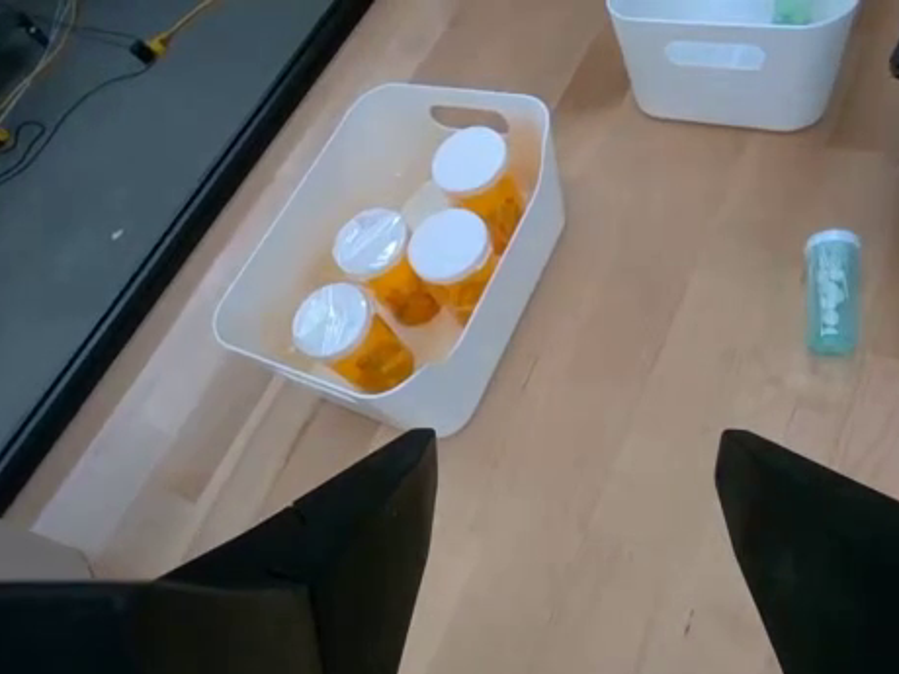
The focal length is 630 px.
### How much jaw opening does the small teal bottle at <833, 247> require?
It's about 2.5 centimeters across.

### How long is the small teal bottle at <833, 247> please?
6.6 centimeters.

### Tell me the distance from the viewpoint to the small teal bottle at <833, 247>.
Roughly 33.3 centimeters.

